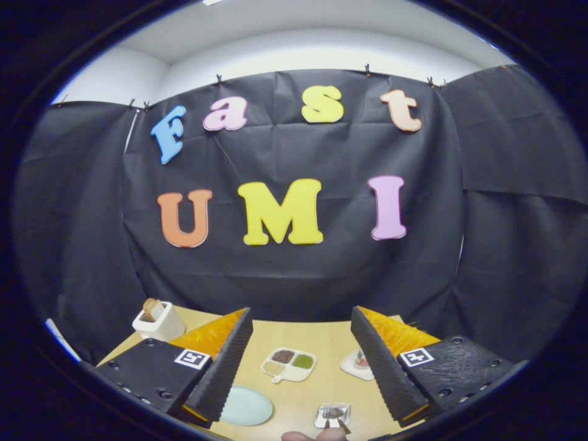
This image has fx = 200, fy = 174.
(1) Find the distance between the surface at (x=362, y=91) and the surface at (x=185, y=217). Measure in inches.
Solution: Close to 45.8 in.
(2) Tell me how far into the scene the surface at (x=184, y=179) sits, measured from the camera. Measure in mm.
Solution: That's 866 mm.
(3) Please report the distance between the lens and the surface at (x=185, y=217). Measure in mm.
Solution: Roughly 876 mm from the viewpoint.
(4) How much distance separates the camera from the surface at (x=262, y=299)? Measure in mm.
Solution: 870 mm or so.
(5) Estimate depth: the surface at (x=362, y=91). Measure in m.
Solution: Close to 0.754 m.
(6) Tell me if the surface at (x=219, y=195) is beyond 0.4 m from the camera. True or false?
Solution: true
